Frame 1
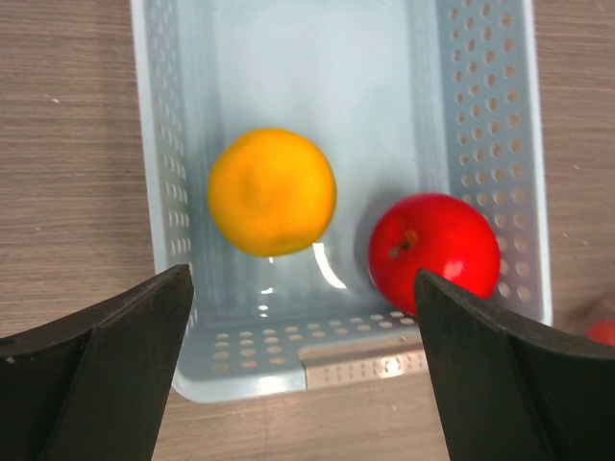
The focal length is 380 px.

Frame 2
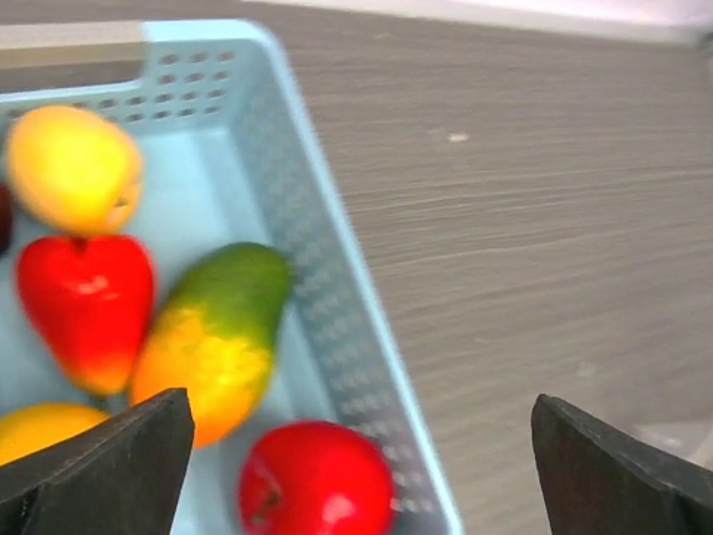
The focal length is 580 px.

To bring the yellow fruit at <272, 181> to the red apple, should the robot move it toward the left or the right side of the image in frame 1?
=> right
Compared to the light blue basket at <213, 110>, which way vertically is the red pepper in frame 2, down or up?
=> down
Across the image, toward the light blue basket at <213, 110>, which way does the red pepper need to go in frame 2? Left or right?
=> right
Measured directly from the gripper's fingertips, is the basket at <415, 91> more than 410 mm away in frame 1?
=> nope
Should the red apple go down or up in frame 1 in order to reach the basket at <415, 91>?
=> up
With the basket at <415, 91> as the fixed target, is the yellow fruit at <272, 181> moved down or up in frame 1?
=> up
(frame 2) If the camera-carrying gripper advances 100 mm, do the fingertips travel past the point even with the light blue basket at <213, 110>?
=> nope
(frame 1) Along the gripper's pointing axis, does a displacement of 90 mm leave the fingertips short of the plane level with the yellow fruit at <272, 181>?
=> nope
